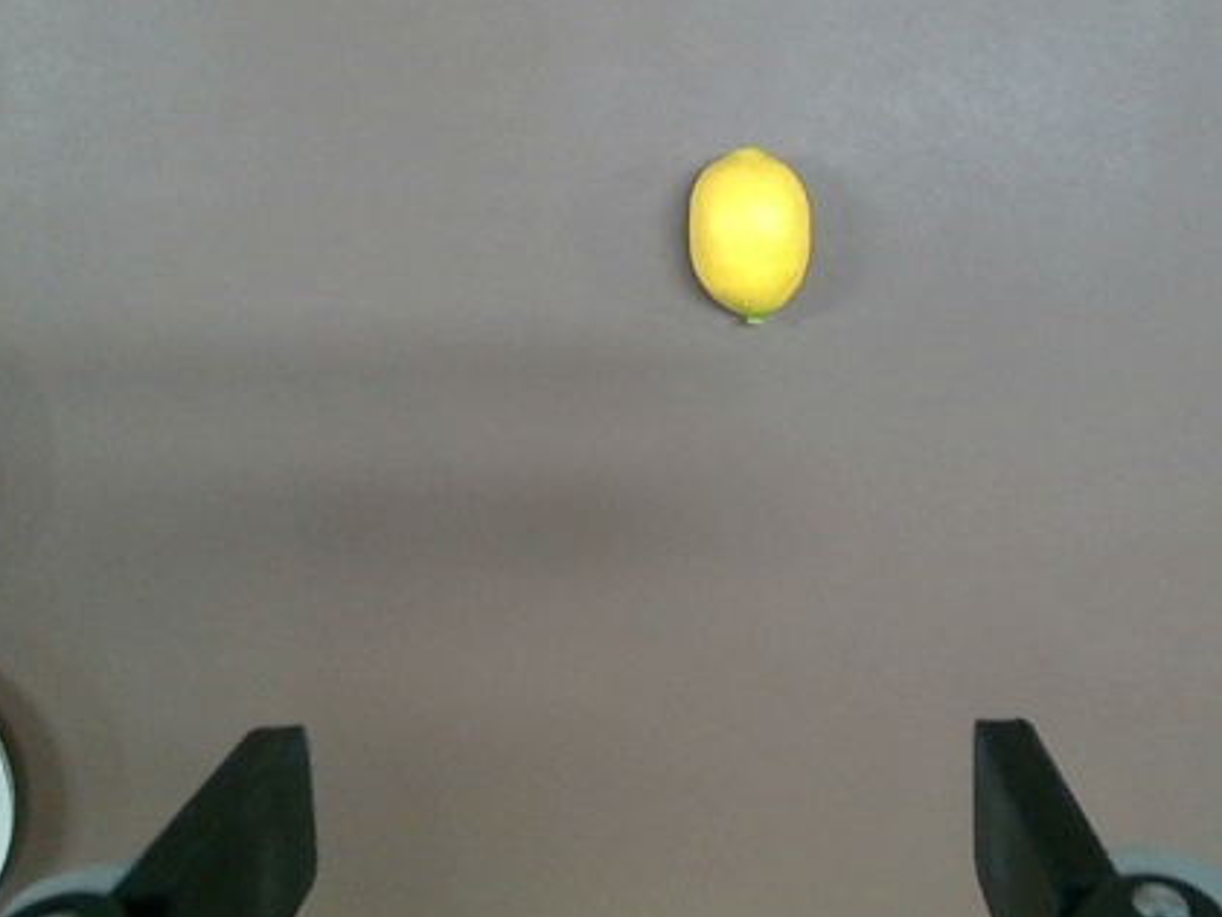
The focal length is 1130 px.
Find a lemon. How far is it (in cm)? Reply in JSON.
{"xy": [749, 208], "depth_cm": 56.1}
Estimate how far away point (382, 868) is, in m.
0.668
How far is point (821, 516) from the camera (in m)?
0.636
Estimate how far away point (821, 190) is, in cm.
61.3
